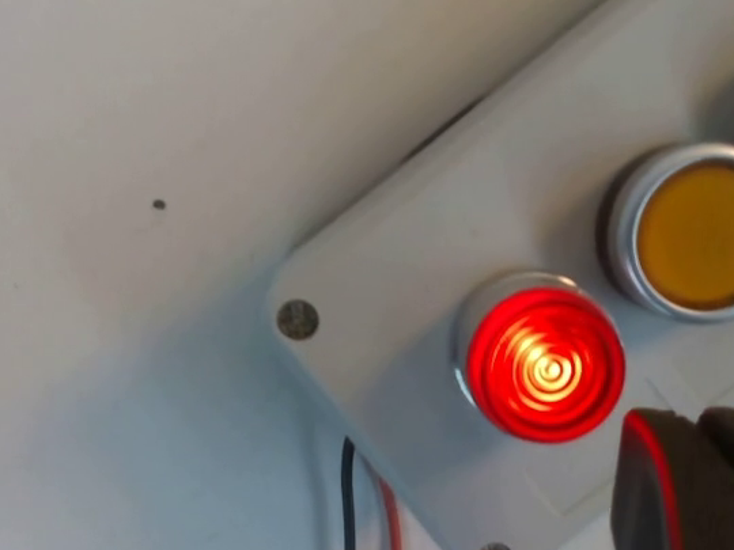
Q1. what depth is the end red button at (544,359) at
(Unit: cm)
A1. 12.9 centimeters

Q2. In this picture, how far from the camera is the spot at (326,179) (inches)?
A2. 8.1 inches

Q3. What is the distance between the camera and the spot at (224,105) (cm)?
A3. 20.3 centimeters

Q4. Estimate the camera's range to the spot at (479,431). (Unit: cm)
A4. 14.5 centimeters

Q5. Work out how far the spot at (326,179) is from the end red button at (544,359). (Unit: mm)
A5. 93 millimeters

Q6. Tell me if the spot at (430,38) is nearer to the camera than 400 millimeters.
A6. yes

